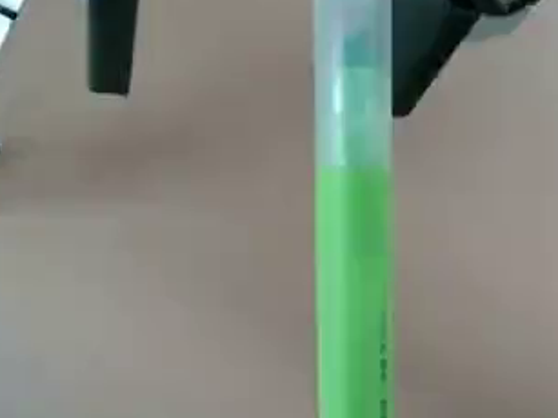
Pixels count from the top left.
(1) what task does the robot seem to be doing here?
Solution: Probably picking up or placing a green pen-like object
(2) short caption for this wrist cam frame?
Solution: Green pen-like object near black gripper fingers
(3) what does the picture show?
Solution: A bright green, pen-like stick with a translucent end runs up from the bottom of the frame to the black gripper fingers, against a plain brownish surface.
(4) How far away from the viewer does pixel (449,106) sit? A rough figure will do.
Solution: approx. 0.50 m
